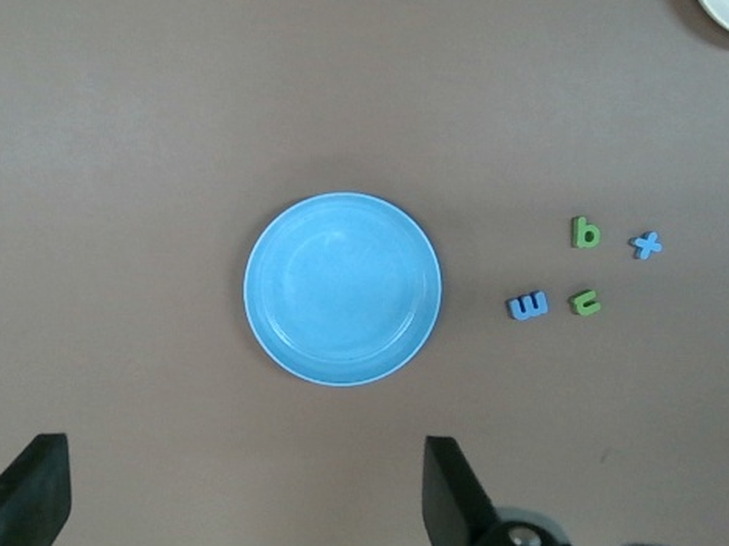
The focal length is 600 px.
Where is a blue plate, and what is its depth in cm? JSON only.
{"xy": [342, 287], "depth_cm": 62.9}
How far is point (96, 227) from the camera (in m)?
0.624
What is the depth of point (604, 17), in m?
0.602
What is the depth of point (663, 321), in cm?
64.6
